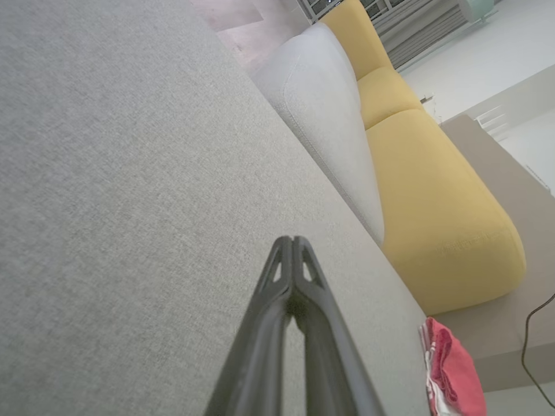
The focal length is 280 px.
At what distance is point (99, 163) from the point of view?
0.17 m

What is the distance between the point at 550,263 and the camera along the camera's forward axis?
0.83 m

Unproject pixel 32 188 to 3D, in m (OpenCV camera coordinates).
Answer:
(-0.118, -0.010, 0.137)

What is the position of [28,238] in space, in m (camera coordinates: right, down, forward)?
(-0.113, 0.014, 0.129)

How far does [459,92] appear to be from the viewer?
2.02 m

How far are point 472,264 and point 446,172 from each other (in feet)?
1.22

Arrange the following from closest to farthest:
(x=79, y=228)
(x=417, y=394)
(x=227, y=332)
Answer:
(x=79, y=228), (x=227, y=332), (x=417, y=394)

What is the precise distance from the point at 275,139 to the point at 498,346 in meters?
0.90

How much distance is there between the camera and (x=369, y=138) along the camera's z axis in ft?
5.26

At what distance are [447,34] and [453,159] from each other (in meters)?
3.03

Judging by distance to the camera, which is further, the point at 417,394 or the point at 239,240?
the point at 417,394

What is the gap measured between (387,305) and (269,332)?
41.9 cm

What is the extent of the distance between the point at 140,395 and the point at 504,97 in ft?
7.53

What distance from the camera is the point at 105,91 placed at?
0.19 meters

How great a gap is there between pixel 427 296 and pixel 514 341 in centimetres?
25.8

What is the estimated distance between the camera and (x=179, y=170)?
0.697ft

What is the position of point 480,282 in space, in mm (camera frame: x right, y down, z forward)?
(609, 223, 800)

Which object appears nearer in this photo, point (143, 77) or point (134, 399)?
point (134, 399)

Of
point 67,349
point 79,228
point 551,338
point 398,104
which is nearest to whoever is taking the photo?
point 67,349

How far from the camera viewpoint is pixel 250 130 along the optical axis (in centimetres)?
32.7

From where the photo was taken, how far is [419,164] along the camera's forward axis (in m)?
1.12

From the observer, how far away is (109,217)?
160mm
